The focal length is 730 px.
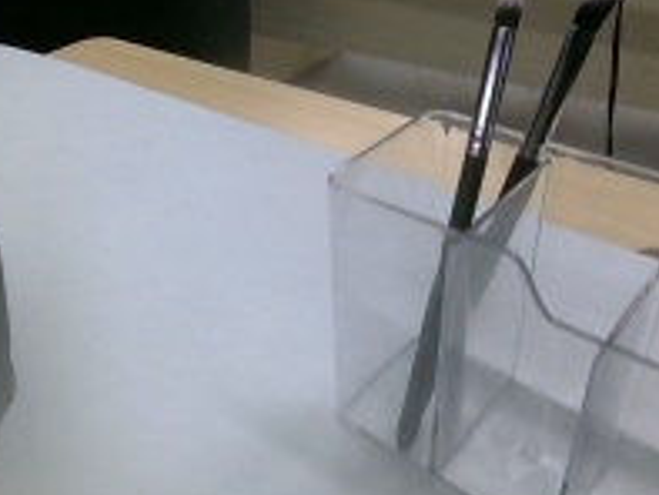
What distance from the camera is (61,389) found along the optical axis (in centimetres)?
28.1

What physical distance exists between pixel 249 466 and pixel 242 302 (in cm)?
8.7

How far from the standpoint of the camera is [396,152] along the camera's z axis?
0.234 meters

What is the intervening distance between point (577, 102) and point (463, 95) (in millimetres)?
270

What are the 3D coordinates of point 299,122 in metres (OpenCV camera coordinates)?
(-0.022, -0.089, 0.513)

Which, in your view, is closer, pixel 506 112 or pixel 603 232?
pixel 603 232

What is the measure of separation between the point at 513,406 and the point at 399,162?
83mm

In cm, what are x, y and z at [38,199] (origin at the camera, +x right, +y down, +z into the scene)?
(-16.3, -2.7, 39.5)

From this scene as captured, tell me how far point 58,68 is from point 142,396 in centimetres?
36.7

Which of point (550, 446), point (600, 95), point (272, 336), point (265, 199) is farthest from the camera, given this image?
point (600, 95)

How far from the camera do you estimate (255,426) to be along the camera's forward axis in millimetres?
266

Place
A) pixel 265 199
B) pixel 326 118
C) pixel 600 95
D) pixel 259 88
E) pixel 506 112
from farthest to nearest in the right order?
pixel 506 112 → pixel 600 95 → pixel 259 88 → pixel 326 118 → pixel 265 199

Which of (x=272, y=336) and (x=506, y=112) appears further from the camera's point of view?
(x=506, y=112)

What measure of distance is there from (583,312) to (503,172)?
0.051 m

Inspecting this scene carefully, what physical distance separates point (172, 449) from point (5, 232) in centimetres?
17.9

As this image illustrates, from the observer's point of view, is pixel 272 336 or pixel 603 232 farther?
pixel 272 336

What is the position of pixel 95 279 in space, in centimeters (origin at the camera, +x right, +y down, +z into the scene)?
(-11.1, 1.5, 33.7)

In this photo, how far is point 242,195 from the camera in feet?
1.287

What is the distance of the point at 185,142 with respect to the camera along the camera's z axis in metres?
0.444

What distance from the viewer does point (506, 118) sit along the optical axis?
1.774 meters

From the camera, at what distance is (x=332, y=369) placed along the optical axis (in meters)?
0.288

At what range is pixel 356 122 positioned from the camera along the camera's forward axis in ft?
1.675

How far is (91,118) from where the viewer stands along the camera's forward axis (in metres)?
0.477
